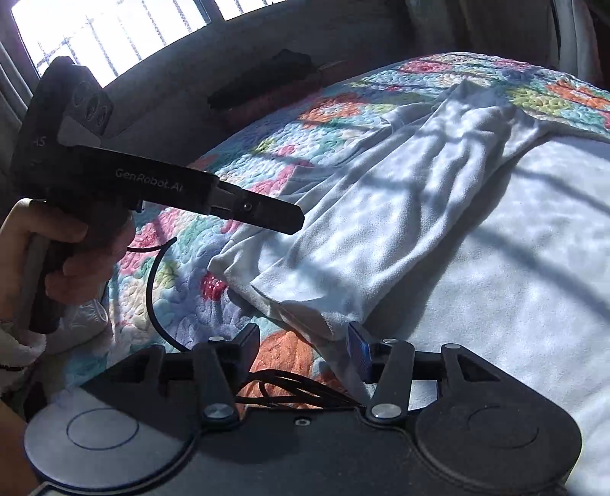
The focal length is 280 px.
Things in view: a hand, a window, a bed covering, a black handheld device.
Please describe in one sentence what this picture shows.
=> A hand holds a black gripper device over a bed with a colourful floral quilt and pale fabric, while part of another black gripper is visible in the foreground.
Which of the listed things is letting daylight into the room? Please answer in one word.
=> Window
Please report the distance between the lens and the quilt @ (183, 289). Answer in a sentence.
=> In camera coordinates, the quilt @ (183, 289) has a depth of 13.6 inches.
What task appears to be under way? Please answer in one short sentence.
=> A person appears to be using handheld grippers to handle or fold pale fabric.
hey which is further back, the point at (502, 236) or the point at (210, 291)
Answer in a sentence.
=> In this photo, of the point at (502, 236) and the point at (210, 291), the more distant one is the point at (210, 291).
